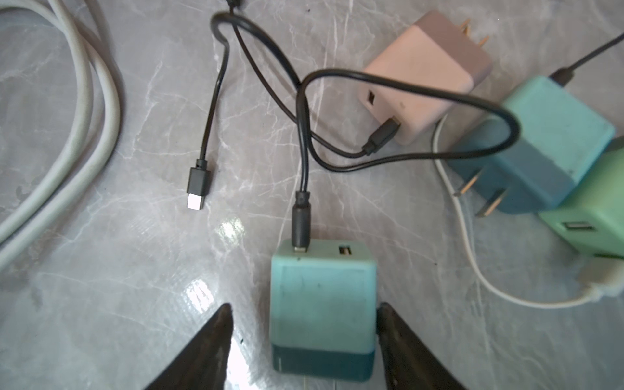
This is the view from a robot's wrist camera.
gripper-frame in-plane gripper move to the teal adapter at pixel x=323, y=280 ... 0.7 centimetres right, 2.1 centimetres up.
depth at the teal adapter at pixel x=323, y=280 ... 8.5 centimetres.
